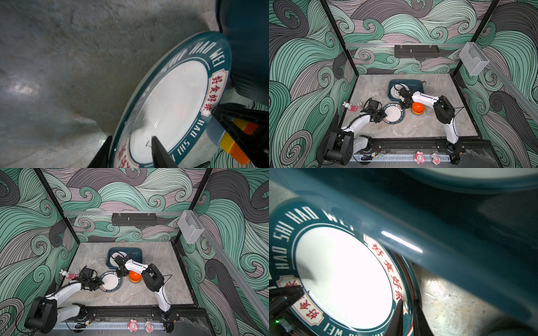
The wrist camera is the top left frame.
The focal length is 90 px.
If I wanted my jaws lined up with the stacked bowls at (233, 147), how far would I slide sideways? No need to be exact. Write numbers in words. right twenty-one centimetres
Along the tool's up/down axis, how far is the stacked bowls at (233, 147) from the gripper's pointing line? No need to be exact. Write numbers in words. down eleven centimetres
